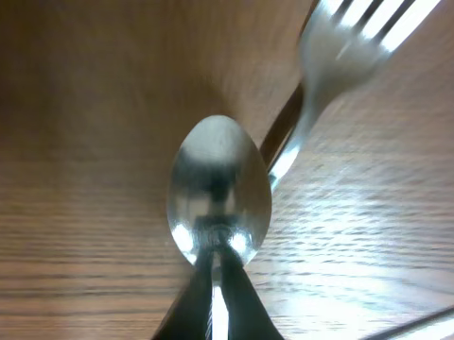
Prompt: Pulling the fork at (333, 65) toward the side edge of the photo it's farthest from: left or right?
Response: left

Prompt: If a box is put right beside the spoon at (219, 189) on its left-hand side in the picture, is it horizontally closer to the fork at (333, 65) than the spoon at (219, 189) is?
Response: no

